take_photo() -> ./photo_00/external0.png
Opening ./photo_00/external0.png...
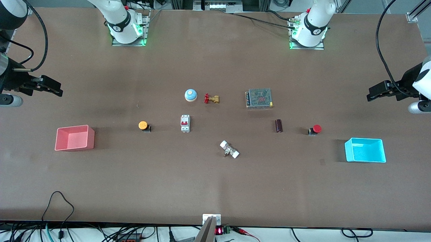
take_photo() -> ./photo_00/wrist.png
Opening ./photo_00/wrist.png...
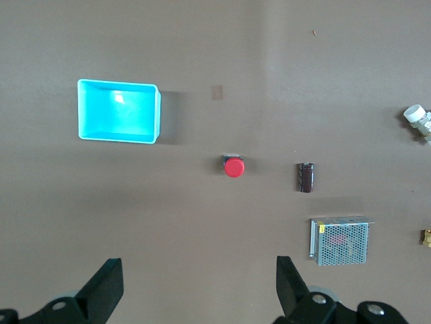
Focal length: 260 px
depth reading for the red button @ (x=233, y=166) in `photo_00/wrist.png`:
19.6 inches
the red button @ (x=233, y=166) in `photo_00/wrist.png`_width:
1.5 inches
